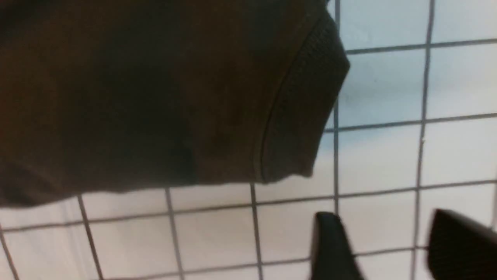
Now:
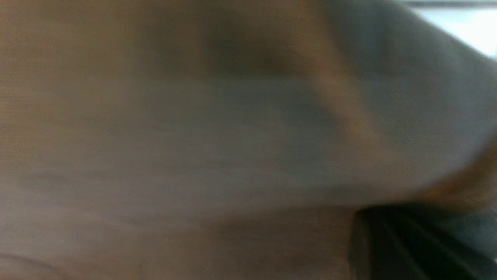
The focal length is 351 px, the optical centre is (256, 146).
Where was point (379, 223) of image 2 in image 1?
on the gripper
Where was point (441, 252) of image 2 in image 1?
on the gripper
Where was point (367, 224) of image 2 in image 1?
on the gripper
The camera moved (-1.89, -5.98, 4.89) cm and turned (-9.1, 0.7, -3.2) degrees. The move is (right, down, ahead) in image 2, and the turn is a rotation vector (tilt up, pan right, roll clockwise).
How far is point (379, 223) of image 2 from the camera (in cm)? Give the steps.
Same point in image 1: it moves with the camera, so can't triangulate
Estimated depth: about 10.1 cm
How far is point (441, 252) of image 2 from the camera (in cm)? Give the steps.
Same point in image 1: it moves with the camera, so can't triangulate
Estimated depth: about 8.7 cm
